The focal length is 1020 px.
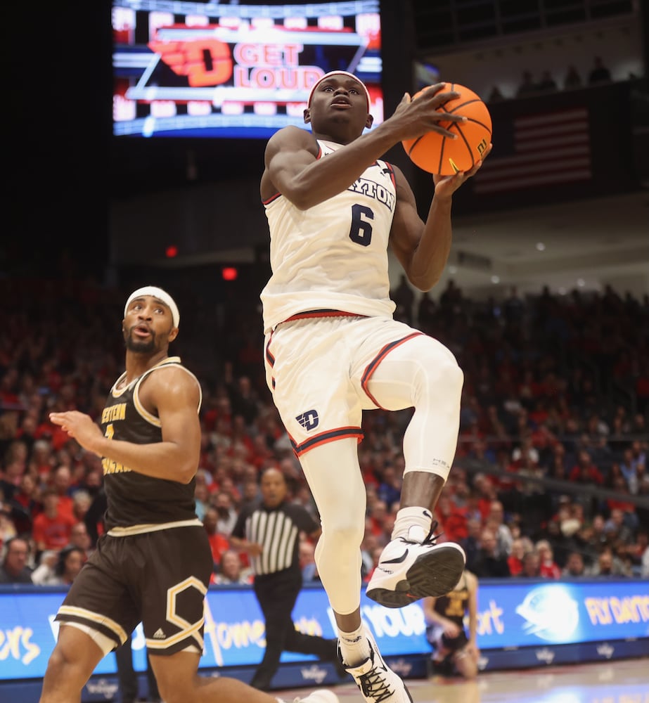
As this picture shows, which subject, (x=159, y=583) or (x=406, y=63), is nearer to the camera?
(x=159, y=583)

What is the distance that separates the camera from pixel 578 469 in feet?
51.4

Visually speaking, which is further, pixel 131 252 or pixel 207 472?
pixel 131 252

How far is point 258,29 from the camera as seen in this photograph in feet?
62.0

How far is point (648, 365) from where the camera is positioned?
760 inches

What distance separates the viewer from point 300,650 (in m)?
8.30

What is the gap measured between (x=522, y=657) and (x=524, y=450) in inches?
229

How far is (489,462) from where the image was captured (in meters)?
16.1

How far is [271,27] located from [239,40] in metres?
0.68

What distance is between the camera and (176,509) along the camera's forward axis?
465 cm

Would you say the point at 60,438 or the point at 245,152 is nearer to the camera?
the point at 60,438

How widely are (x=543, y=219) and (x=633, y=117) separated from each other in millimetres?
3298

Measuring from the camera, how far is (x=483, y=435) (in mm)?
17234

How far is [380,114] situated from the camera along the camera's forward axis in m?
18.3

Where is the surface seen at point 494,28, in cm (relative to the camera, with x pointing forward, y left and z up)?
(2198, -366, 695)

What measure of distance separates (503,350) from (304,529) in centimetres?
1230

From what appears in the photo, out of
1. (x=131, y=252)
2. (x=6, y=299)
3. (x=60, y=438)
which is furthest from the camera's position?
(x=131, y=252)

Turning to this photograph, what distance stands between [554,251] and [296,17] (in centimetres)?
897

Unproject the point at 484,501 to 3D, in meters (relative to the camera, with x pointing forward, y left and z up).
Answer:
(14.09, -2.20, -2.07)

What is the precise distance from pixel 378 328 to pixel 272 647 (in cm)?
499

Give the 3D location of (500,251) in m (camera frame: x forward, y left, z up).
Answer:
(24.39, -4.21, 2.39)

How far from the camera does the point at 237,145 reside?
20.6 m

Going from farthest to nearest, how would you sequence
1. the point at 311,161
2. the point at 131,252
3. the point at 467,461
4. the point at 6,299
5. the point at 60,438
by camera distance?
the point at 131,252
the point at 6,299
the point at 467,461
the point at 60,438
the point at 311,161
